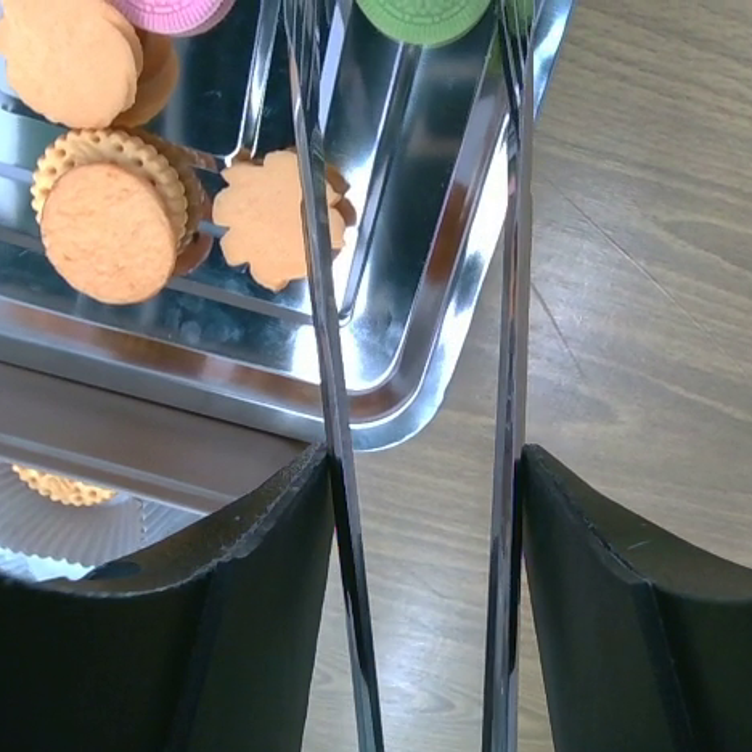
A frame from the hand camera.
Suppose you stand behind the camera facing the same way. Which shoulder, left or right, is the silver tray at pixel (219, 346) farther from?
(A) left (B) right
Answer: (B)
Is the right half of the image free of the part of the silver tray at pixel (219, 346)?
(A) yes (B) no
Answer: (A)
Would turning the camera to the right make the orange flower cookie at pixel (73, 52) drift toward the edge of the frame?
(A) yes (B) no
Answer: (A)
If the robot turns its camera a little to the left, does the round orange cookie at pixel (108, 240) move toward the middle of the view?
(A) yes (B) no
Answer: (A)
